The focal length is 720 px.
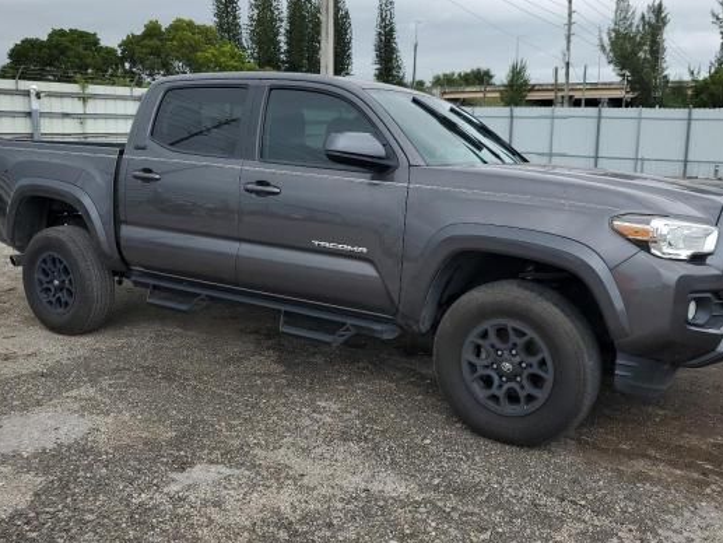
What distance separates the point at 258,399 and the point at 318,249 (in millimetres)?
929

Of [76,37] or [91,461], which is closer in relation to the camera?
[91,461]

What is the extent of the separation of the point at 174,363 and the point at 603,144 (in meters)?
22.2

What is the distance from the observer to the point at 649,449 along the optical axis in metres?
3.60

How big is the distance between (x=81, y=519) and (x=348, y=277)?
68.5 inches

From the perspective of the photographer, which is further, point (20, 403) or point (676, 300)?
point (20, 403)

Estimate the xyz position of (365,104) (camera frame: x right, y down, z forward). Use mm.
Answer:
(24, -928, 3988)

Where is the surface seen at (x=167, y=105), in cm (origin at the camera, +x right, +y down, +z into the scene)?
(-130, -111, 482)

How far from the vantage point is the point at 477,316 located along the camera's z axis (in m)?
3.54

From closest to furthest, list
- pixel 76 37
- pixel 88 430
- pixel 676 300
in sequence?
pixel 676 300 < pixel 88 430 < pixel 76 37

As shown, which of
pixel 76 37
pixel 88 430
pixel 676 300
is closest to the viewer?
pixel 676 300

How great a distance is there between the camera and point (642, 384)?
3.32m

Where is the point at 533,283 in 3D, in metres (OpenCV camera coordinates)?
(0.85, 0.06, 3.55)

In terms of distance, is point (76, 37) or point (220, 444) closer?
point (220, 444)

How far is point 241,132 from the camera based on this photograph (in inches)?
173

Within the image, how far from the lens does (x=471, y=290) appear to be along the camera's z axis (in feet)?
12.0

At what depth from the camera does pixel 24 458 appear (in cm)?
338

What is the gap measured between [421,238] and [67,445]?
6.55 ft

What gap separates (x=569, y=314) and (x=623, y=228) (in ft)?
1.55

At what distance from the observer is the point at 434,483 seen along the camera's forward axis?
3.22m

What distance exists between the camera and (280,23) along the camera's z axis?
63378 mm

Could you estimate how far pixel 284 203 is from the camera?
13.4 ft

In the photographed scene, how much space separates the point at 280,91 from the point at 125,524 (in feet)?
8.46
